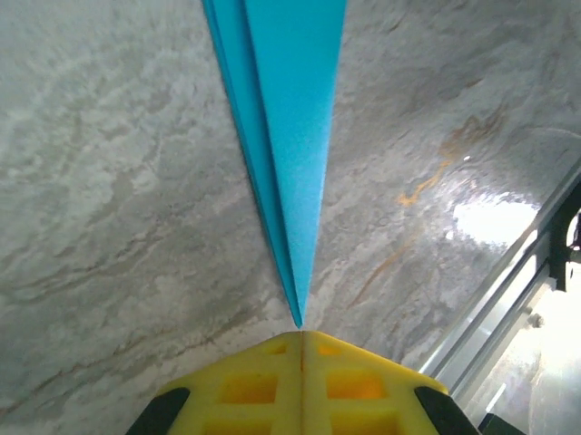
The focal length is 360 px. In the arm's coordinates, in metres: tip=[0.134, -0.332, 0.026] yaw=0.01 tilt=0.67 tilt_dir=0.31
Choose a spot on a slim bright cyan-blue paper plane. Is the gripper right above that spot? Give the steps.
Slim bright cyan-blue paper plane: pixel (277, 45)
Going straight down, the gripper lands at: (271, 328)
Offset right in the picture ≈ 0.001 m
Offset up in the picture ≈ 0.075 m
Picture right, in the arm's axes = (cos(yaw), sin(yaw)) = (cos(0.01), sin(0.01)) = (1.000, 0.010)
Picture up, in the arm's axes = (-sin(yaw), cos(yaw)) = (-0.010, 1.000)
Move = offset right * picture right + offset up * picture up = 0.001 * (1.000, 0.010) + 0.075 * (-0.010, 1.000) = (0.000, 0.075) m
Target = tip + move = (0.134, -0.332) + (0.000, 0.075) = (0.134, -0.257) m
Length of the move = sqrt(0.000^2 + 0.075^2) = 0.075 m
Lined up (within 0.02 m)? 0.075 >= 0.02, so no
